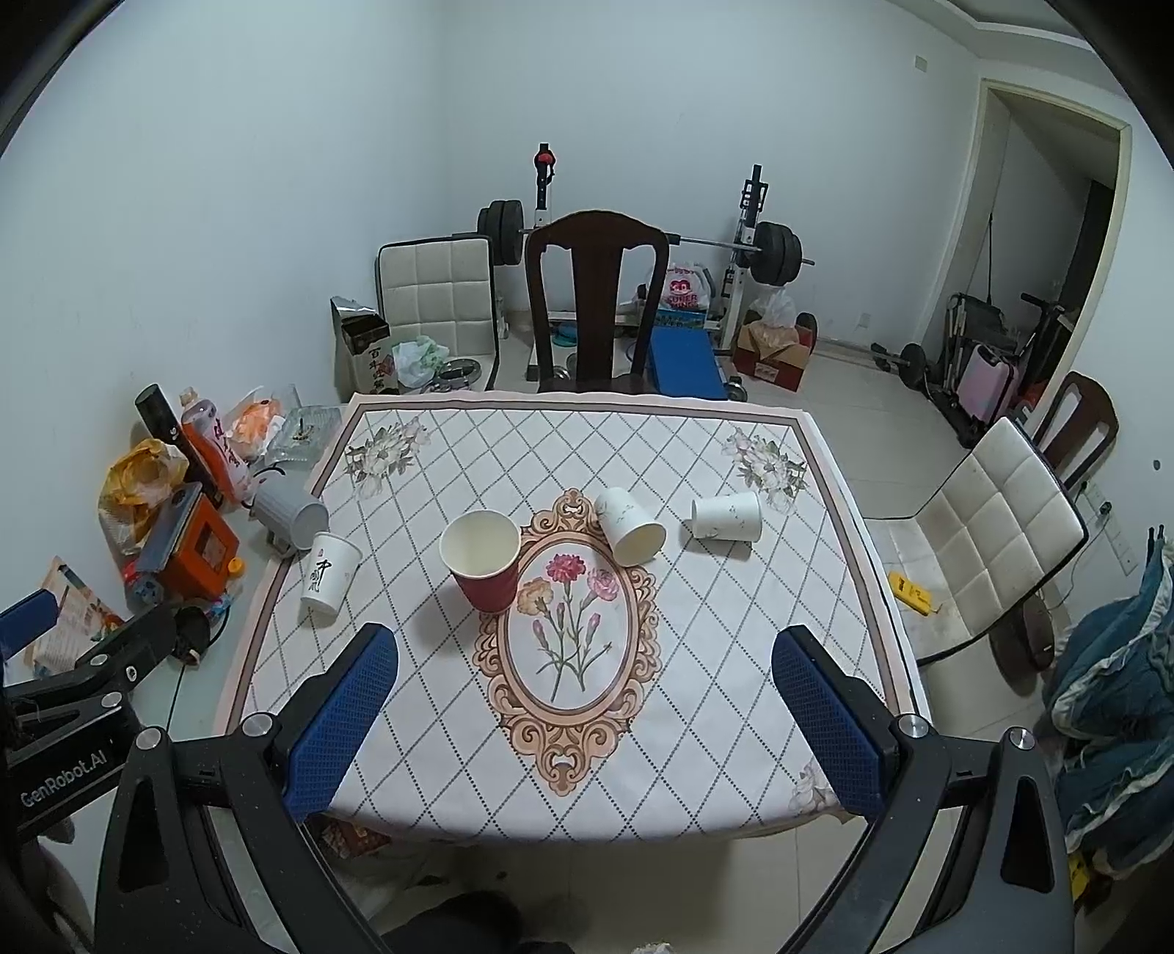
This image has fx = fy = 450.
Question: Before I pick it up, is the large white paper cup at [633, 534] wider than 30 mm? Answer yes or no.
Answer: yes

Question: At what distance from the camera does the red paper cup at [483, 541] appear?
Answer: approx. 500 mm

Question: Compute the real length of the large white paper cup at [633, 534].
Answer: approx. 107 mm

